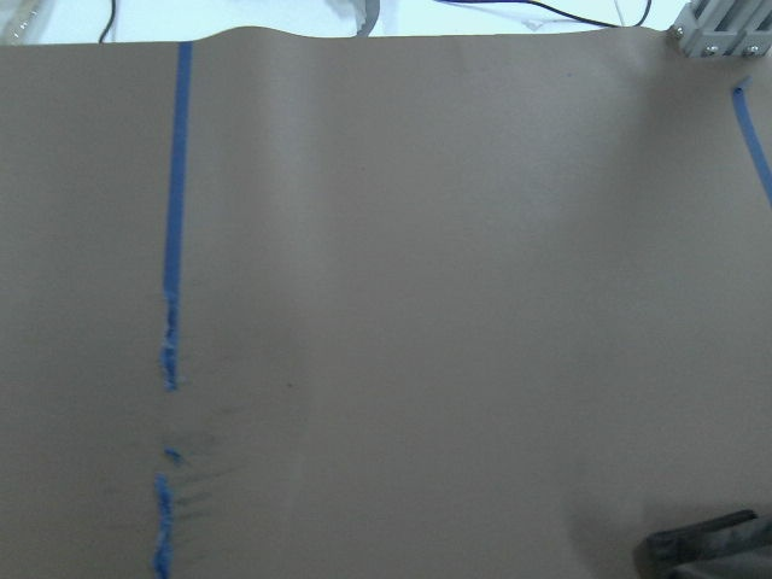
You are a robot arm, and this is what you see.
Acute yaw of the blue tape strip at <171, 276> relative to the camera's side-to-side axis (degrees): 85°
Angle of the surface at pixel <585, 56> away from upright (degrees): 90°
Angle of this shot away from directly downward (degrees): 23°
